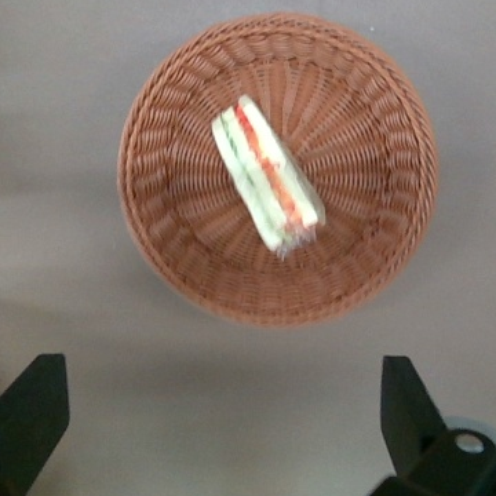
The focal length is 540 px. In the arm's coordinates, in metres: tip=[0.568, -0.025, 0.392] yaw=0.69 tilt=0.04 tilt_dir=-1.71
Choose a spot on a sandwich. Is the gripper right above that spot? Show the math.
Sandwich: at (265, 175)
Spot straight below the gripper: (261, 188)
Offset right in the image ≈ 0.003 m
Offset up in the image ≈ 0.009 m
Image right, in the arm's axes = (cos(yaw), sin(yaw)) = (cos(0.69), sin(0.69)) = (0.771, 0.637)
Image up, in the arm's axes = (-sin(yaw), cos(yaw)) = (-0.637, 0.771)
Move = offset right × image right + offset up × image up = 0.003 × (0.771, 0.637) + 0.009 × (-0.637, 0.771) = (-0.003, 0.009) m
New position = tip + move = (0.568, -0.025) + (-0.003, 0.009) = (0.565, -0.016) m
Length of the move = √((-0.003)² + 0.009²) = 0.009 m
Lined up (within 0.02 m)? 0.009 < 0.02, so yes
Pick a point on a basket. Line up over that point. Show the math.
Basket: at (389, 116)
Spot straight below the gripper: (261, 188)
Offset right in the image ≈ 0.118 m
Offset up in the image ≈ 0.055 m
Image right, in the arm's axes = (cos(yaw), sin(yaw)) = (cos(0.69), sin(0.69)) = (0.771, 0.637)
Image up, in the arm's axes = (-sin(yaw), cos(yaw)) = (-0.637, 0.771)
Move = offset right × image right + offset up × image up = 0.118 × (0.771, 0.637) + 0.055 × (-0.637, 0.771) = (0.056, 0.118) m
New position = tip + move = (0.568, -0.025) + (0.056, 0.118) = (0.624, 0.093) m
Length of the move = √(0.056² + 0.118²) = 0.131 m
Lined up before the move (within 0.02 m)? 0.131 ≥ 0.02, so no
